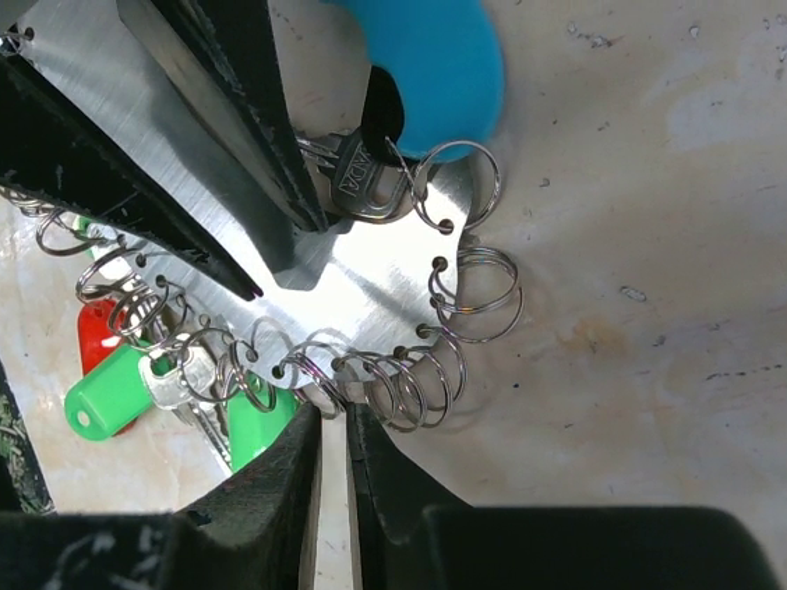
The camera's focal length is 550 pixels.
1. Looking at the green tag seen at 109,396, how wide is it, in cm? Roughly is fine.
2cm
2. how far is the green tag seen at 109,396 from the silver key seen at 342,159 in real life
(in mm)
111mm
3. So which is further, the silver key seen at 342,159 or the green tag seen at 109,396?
the green tag
